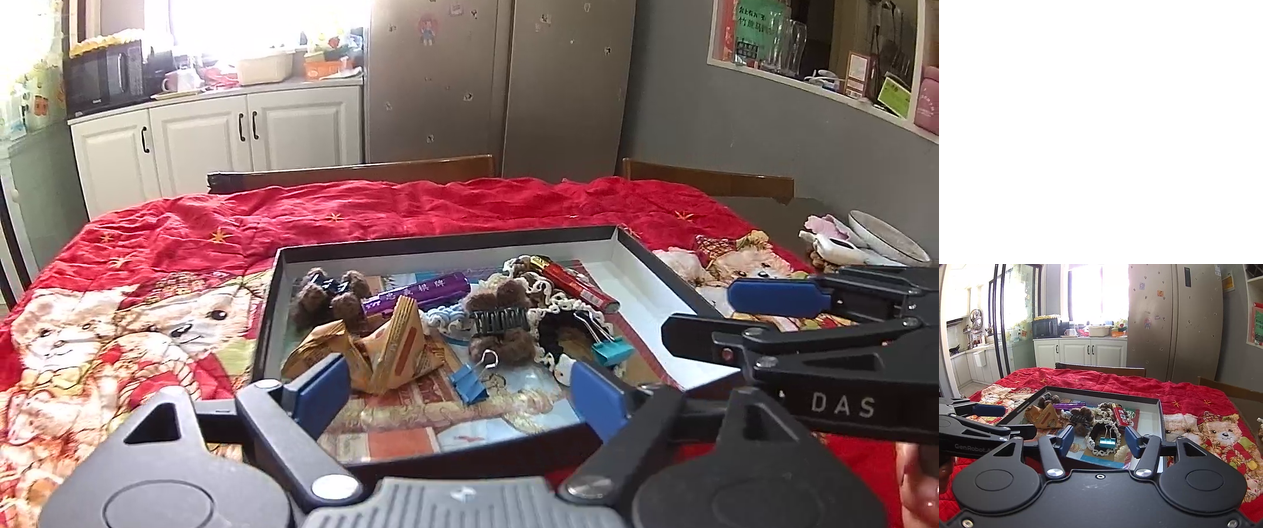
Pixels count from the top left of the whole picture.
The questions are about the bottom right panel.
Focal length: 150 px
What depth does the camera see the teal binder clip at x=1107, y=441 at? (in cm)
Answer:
about 24.7 cm
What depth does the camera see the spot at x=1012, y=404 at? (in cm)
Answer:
about 40.2 cm
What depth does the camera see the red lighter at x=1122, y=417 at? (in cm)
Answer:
about 29.9 cm
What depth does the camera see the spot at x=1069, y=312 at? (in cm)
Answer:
about 210.4 cm
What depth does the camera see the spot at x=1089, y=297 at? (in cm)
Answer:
about 194.8 cm
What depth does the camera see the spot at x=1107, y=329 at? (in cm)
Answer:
about 178.9 cm
